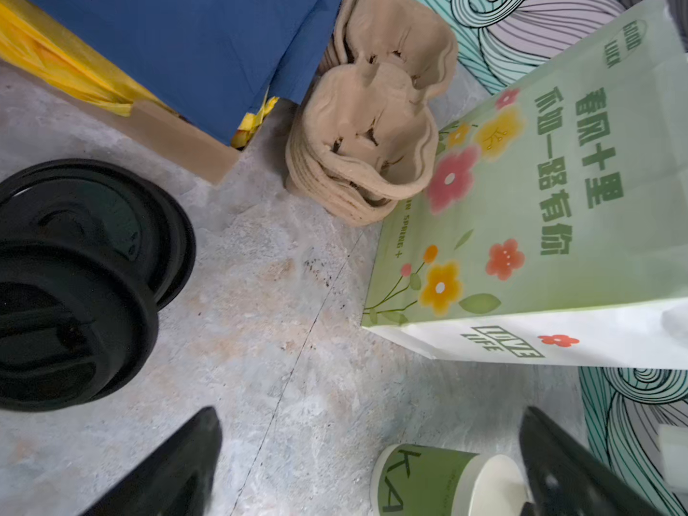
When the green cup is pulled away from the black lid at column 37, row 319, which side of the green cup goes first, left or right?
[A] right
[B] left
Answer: [A]
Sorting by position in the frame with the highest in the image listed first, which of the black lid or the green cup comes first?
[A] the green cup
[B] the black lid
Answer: [B]
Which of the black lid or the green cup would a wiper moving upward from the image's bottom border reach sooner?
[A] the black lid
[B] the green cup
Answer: [B]
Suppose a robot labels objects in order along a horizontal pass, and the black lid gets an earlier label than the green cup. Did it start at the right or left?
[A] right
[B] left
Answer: [B]
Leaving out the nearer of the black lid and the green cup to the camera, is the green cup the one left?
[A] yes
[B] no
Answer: [A]
